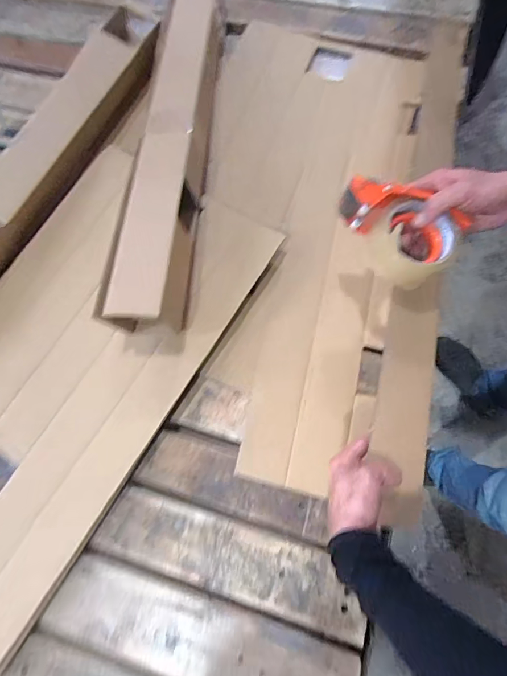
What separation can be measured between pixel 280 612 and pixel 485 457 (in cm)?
81.3

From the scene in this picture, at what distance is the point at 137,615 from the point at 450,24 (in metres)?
1.14

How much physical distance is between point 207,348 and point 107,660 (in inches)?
16.79

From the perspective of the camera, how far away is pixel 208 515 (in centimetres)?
56.3

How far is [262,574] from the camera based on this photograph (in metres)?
0.54

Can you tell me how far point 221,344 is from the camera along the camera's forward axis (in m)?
0.59

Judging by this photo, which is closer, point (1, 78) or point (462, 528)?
point (1, 78)

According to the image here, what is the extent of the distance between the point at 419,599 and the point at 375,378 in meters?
0.29

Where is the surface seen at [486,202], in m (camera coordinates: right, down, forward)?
(0.253, -0.147, 0.402)

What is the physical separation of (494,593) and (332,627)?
2.554 feet

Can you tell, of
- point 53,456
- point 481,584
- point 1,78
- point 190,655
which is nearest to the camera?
point 190,655

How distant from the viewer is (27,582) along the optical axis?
0.55 metres

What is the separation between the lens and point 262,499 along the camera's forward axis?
557 millimetres

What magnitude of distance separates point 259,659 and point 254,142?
847mm

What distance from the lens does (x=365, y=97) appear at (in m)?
0.73

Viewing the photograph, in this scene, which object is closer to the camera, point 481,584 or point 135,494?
point 135,494

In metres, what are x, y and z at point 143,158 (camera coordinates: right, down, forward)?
(-0.168, -0.276, 0.573)

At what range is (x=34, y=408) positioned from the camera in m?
0.58

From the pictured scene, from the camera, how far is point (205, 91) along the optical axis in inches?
28.57

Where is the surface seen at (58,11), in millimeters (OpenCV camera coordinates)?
(-450, -755, 846)

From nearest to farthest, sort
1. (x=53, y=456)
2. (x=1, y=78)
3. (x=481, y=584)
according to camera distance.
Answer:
1. (x=53, y=456)
2. (x=1, y=78)
3. (x=481, y=584)

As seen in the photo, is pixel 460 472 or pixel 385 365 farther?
pixel 460 472

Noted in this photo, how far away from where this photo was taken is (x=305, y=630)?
1.710 feet
